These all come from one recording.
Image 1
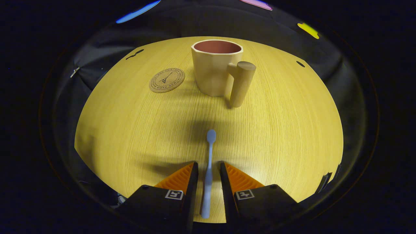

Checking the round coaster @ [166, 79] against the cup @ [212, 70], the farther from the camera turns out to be the round coaster.
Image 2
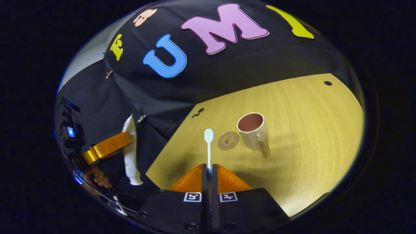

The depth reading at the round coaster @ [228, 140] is 38.5 cm.
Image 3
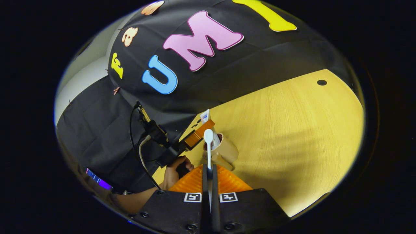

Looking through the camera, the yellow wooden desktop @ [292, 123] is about 25.2 cm away.
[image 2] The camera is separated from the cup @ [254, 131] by 22.4 cm.
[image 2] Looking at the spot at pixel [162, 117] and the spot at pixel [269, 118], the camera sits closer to the spot at pixel [269, 118].
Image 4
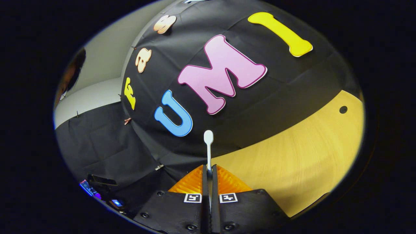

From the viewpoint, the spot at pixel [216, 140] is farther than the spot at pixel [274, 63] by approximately 33.9 cm.
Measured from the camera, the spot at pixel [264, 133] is 48.5 cm away.
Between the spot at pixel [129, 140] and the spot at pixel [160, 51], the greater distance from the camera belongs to the spot at pixel [129, 140].
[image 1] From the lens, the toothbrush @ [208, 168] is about 13.6 cm away.
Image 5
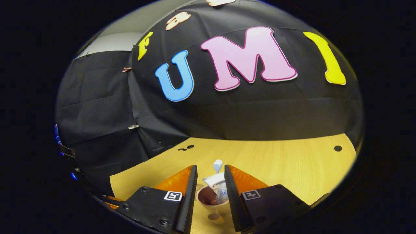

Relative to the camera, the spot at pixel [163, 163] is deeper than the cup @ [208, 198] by 29.6 cm.
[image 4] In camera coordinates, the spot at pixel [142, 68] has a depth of 59.6 cm.
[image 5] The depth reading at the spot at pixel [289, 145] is 35.0 cm.
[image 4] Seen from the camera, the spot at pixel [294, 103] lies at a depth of 33.9 cm.
